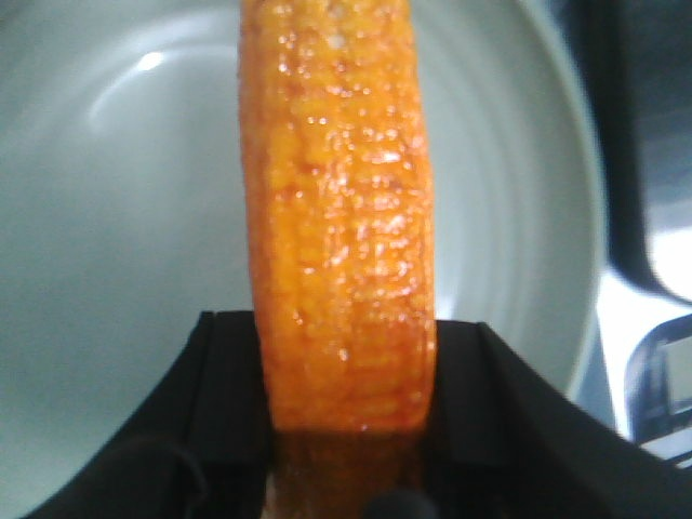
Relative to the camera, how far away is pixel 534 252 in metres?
0.15

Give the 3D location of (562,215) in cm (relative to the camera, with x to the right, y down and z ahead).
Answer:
(6.1, -0.6, 15.0)

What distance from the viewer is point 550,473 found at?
72 mm

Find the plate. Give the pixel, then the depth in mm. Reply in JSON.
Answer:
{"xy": [120, 207], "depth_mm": 144}

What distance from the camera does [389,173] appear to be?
0.279 feet

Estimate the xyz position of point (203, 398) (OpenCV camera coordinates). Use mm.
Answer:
(-23, 26, 86)

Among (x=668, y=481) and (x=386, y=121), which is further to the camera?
(x=386, y=121)

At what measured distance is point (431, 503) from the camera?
0.08m

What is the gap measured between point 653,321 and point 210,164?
0.437ft

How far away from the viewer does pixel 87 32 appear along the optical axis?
13.8cm

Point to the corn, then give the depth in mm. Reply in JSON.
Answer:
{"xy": [341, 216], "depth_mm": 82}

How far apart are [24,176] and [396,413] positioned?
114 millimetres

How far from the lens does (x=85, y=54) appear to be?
0.14 meters

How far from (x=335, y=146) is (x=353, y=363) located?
0.03 m

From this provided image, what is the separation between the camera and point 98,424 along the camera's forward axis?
0.476ft

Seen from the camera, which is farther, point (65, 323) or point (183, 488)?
point (65, 323)

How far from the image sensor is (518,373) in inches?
3.53

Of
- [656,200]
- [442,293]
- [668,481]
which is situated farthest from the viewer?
[442,293]

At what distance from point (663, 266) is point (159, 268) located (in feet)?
0.44
